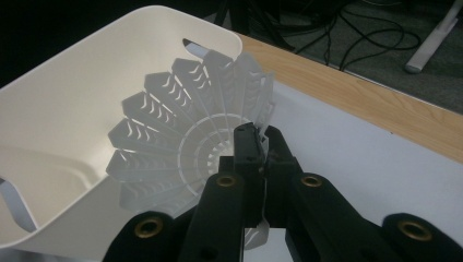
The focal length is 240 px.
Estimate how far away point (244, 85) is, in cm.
15.8
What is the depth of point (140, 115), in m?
0.154
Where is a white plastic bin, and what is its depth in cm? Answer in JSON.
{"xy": [61, 108], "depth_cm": 29.4}
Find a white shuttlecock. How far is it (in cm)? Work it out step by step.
Location: (170, 138)
Edges: (121, 192), (250, 57)
Apparent size = √((250 - 121)² + (192 - 57)²) = 187 px
Real size ≈ 11.3 cm
Distance from the camera = focal length · real size / apparent size = 240 · 11.3 / 187 = 14.5 cm
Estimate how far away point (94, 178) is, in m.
0.339
